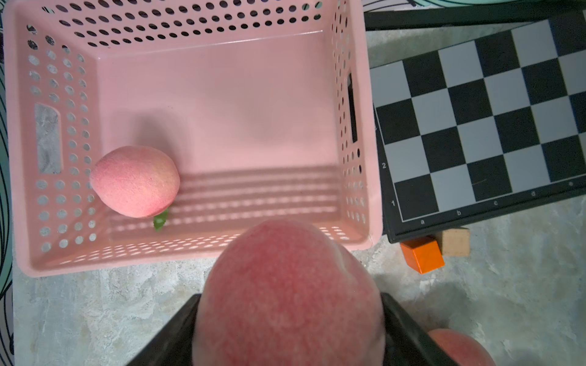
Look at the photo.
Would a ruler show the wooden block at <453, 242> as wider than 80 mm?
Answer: No
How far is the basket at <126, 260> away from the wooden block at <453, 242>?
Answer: About 338 mm
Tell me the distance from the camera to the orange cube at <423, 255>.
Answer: About 233 mm
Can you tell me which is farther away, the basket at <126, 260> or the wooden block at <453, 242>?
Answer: The wooden block
